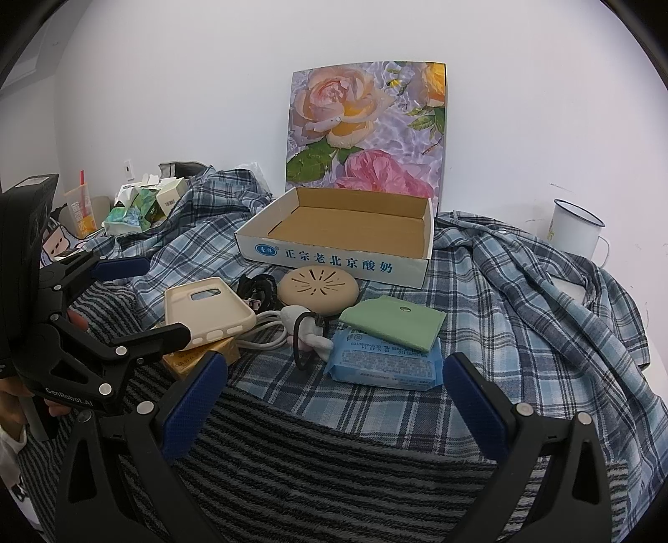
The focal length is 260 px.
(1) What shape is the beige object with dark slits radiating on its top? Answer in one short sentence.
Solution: It is round and slightly domed, like a flattened disc.
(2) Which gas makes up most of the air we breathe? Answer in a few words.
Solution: Nitrogen gas
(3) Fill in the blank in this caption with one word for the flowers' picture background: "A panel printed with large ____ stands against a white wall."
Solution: flowers
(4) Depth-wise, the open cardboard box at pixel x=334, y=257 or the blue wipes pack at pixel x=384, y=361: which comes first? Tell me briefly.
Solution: Looks like the blue wipes pack.
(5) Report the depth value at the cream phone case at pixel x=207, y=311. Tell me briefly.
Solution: I'd say 20.6 cm.
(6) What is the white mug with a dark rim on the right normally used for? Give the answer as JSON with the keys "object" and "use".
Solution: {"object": "mug", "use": "holding drinks"}
